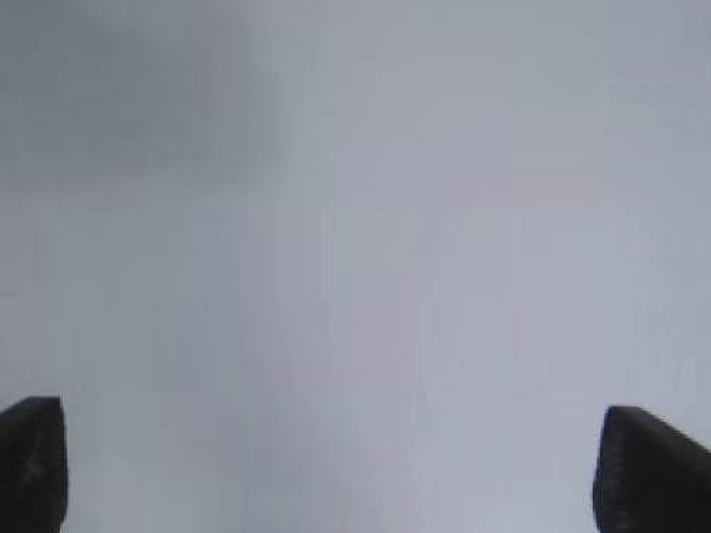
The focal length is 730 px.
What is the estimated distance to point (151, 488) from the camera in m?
0.32

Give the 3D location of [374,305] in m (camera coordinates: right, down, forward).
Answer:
(0.008, 0.017, 0.305)

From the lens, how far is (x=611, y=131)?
0.30 m

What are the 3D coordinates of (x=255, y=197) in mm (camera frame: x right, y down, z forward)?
(-40, -28, 291)

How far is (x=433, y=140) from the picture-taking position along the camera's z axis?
0.30 m

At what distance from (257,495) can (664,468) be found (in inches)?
9.62

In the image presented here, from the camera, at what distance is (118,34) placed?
275mm

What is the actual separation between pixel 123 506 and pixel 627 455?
26.3 cm

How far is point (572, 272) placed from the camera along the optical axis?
31.1 centimetres

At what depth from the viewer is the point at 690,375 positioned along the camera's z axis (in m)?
0.32

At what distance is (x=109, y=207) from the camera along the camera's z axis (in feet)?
0.94

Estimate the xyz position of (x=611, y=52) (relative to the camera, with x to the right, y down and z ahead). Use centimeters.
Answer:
(10.4, -8.7, 29.8)

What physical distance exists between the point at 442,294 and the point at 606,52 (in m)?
0.12

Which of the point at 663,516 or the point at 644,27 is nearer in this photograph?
the point at 663,516

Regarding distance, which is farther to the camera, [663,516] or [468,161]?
[468,161]

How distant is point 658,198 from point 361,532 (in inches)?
7.69

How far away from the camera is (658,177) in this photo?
1.002 ft

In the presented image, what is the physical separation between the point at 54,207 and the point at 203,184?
0.195ft

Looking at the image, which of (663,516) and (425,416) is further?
(425,416)

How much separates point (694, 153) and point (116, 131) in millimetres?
235

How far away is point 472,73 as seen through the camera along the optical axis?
0.29 m
